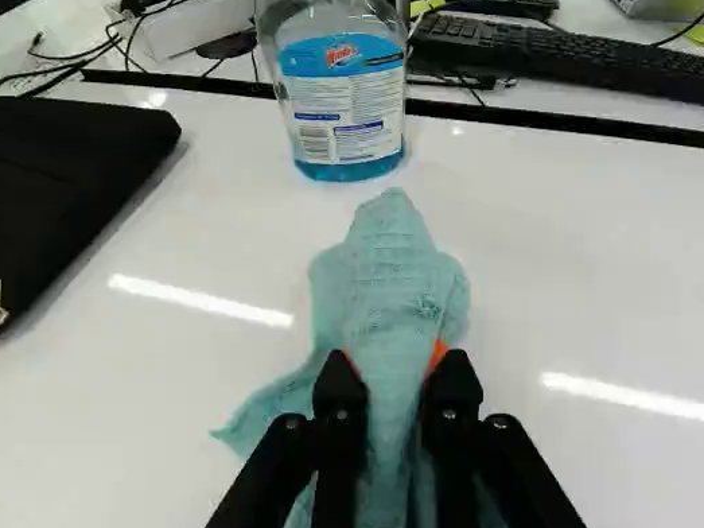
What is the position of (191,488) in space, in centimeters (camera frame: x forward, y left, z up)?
(18.1, 8.9, -12.5)

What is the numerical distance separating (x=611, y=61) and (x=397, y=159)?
0.307m

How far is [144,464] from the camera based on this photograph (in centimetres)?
19.3

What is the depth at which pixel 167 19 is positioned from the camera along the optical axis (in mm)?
498

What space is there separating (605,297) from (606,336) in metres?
0.034

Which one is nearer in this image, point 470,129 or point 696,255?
point 696,255

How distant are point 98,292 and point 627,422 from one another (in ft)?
1.268

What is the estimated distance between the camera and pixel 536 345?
0.205 metres

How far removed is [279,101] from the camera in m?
0.285

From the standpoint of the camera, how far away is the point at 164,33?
1.651 feet

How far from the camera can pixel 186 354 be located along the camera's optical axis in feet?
0.765

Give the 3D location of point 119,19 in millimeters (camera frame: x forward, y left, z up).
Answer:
(527, 336, 355)

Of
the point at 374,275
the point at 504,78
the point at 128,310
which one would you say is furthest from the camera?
the point at 504,78

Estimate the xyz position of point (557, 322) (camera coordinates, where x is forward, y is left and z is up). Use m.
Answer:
(0.213, -0.149, -0.042)

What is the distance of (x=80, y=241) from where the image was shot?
0.963 ft

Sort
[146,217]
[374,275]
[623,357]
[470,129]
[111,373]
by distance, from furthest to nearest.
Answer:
[470,129] → [146,217] → [111,373] → [623,357] → [374,275]

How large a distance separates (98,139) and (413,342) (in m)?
0.362

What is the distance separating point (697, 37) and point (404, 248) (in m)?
0.696

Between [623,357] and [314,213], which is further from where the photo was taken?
[314,213]

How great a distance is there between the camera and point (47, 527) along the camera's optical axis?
0.178 metres

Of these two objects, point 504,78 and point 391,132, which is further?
point 504,78

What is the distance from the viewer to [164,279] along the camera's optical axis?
27.7 cm

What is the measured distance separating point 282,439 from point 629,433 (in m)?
0.200
